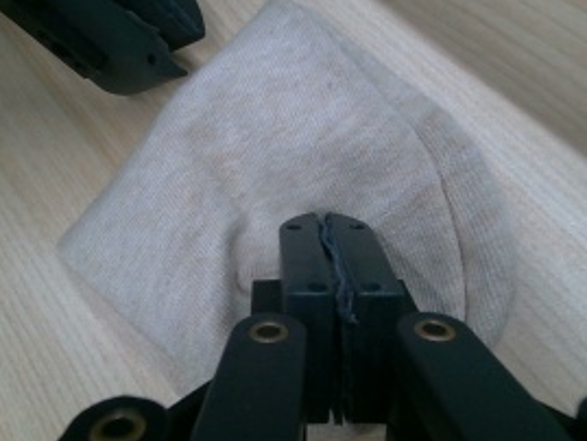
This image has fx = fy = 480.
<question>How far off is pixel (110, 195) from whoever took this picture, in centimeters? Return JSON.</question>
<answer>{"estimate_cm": 13.1}</answer>
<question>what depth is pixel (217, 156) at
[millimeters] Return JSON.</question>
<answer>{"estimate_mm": 110}</answer>
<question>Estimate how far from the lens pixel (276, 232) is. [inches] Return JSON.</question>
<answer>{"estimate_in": 4.0}</answer>
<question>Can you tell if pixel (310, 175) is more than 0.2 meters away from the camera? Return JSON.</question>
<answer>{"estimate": false}</answer>
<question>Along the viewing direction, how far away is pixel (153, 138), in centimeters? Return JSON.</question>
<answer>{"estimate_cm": 13.1}</answer>
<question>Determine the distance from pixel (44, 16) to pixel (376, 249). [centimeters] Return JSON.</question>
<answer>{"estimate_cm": 9.2}</answer>
